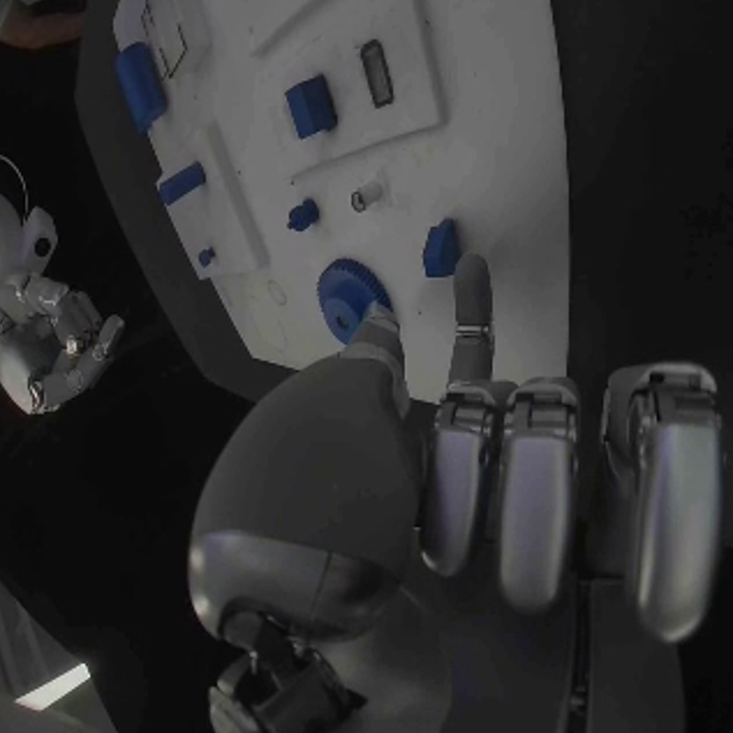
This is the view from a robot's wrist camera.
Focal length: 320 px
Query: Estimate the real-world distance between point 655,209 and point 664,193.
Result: 7 mm.
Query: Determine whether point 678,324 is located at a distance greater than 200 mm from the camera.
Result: No.
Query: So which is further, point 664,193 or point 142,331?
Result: Point 142,331.
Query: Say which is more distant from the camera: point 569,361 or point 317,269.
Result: Point 317,269.
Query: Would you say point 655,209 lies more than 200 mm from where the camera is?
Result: No.
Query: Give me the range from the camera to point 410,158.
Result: 140 mm.
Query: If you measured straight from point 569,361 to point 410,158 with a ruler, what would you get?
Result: 123 mm.
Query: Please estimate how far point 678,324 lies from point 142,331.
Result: 1586 mm.
